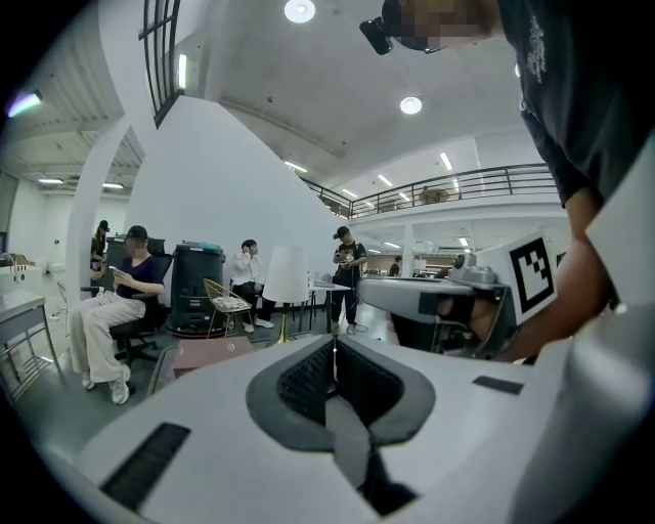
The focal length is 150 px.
> How far does the surface at (375, 143) sit from the surface at (222, 244)?
[A] 2563 cm [B] 610 cm [C] 1588 cm [D] 984 cm
[B] 610 cm
> Could you estimate how far the surface at (287, 171) is from the camera?
[A] 270 cm [B] 529 cm
[A] 270 cm
> How far is the surface at (324, 189) from me, looking through this camera?
[A] 511 cm [B] 240 cm [C] 1088 cm [D] 113 cm
[A] 511 cm
> depth of the surface at (375, 143)
[A] 495 cm [B] 973 cm
[A] 495 cm
> Please report the distance between the lens and the surface at (255, 166).
[A] 500 cm [B] 229 cm
[B] 229 cm
> Give me the depth of the surface at (205, 239).
[A] 103 cm [B] 190 cm
[B] 190 cm
> What distance is there between the surface at (445, 313) and the surface at (287, 171)?
[A] 486 cm [B] 1063 cm [C] 329 cm [D] 719 cm
[C] 329 cm
